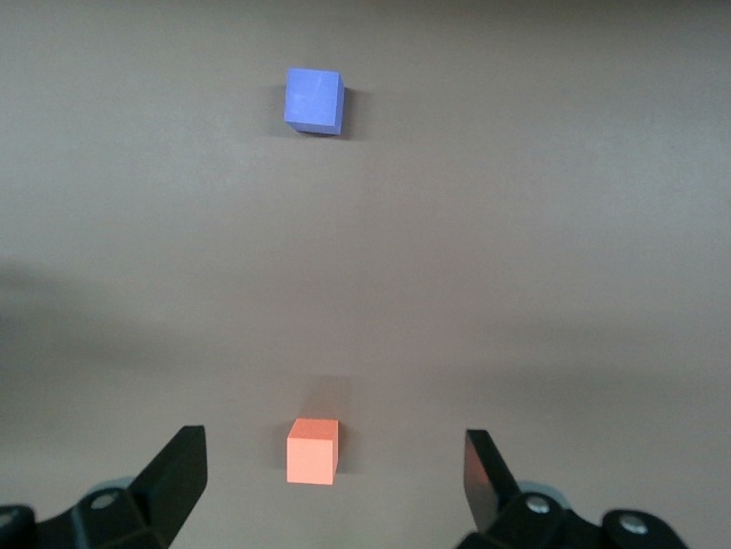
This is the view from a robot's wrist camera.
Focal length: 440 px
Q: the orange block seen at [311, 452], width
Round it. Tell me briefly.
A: The orange block seen at [311, 452]: about 7 cm.
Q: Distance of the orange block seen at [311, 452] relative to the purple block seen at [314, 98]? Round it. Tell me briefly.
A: Around 44 cm, point to point.
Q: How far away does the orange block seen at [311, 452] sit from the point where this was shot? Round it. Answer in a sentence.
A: I'd say 57 cm.
